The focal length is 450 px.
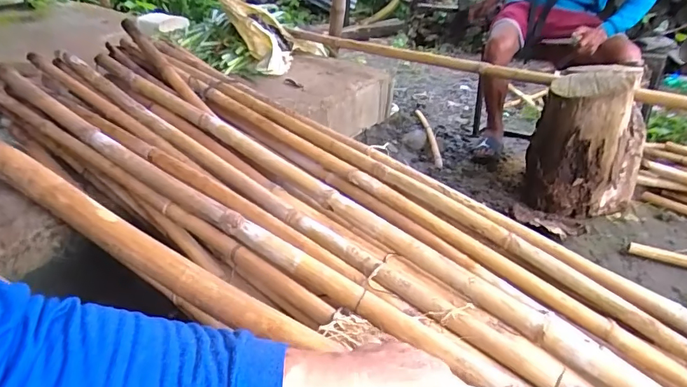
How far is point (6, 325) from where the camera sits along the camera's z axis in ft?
0.843

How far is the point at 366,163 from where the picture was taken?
35.25 inches

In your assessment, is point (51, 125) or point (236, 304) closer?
point (236, 304)

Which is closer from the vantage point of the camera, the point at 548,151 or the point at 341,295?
the point at 341,295

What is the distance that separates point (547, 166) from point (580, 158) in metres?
0.111

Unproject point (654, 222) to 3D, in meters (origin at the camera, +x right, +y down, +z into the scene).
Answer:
(0.969, 0.090, 1.393)

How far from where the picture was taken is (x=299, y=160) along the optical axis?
1017mm

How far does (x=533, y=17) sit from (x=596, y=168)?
73.3 cm

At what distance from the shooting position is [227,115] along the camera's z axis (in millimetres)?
1122

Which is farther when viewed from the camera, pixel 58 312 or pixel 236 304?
pixel 236 304

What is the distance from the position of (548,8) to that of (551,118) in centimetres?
65.5

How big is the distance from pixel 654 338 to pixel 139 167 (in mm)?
894

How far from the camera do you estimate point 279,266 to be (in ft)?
2.233

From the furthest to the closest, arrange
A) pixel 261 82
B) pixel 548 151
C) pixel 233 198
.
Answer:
pixel 261 82, pixel 548 151, pixel 233 198

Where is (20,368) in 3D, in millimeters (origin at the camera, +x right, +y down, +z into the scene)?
(-188, 102, 261)

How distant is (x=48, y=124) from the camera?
0.989 m

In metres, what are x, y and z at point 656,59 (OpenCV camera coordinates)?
(1.086, -0.465, 1.553)

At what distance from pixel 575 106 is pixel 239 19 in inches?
53.47

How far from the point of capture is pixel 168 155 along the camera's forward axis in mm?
915

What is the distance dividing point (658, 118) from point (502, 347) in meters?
1.951

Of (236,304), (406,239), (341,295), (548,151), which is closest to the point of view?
(236,304)

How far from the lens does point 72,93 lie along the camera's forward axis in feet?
3.636

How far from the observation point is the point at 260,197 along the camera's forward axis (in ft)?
2.705
